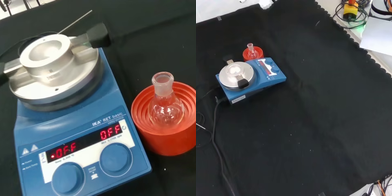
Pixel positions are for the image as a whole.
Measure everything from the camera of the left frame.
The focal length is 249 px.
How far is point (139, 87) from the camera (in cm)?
43.8
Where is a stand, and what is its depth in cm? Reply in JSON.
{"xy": [169, 124], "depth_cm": 33.1}
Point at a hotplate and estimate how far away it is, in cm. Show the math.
Position in the image: (67, 123)
Opposite edges: (14, 138), (122, 95)
Size in pixels = √((122 - 14)² + (138 - 95)²) = 116 px
Physical size ≈ 15.7 cm
Distance from the camera = focal length × physical size / size in pixels = 249 × 15.7 / 116 = 33.7 cm
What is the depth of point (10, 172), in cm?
37.6
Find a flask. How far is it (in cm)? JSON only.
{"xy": [164, 107], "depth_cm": 32.1}
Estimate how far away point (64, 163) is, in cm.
31.4
